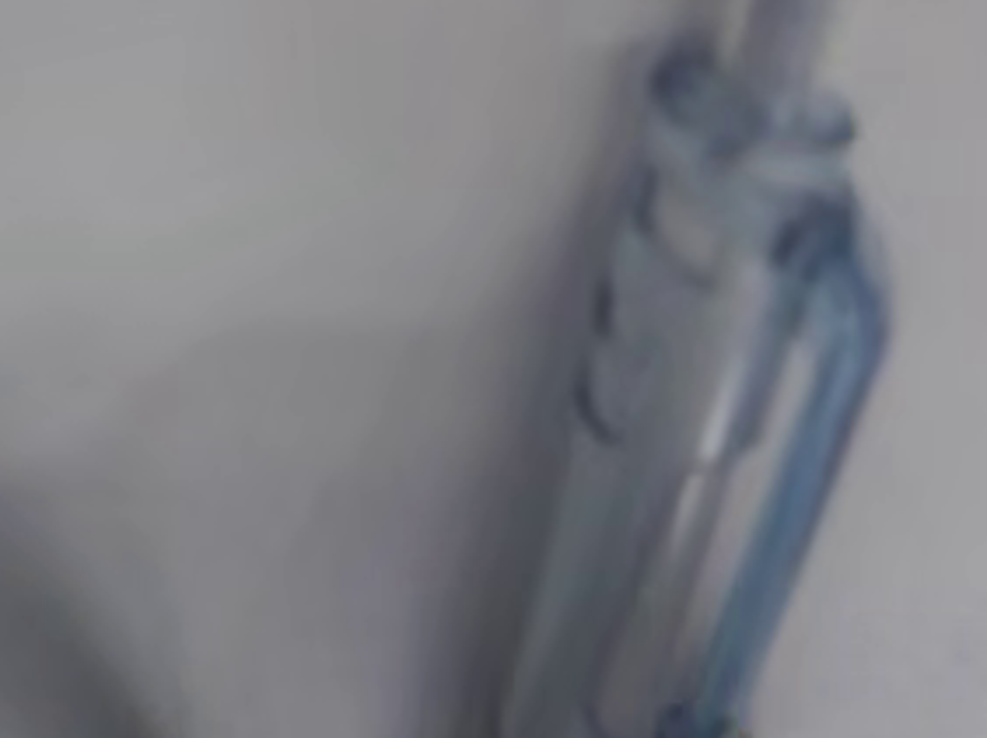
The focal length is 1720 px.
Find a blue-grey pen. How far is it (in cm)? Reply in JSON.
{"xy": [733, 348], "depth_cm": 9.8}
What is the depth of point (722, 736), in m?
0.115
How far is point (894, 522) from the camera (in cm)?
10.6
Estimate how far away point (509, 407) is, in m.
0.102
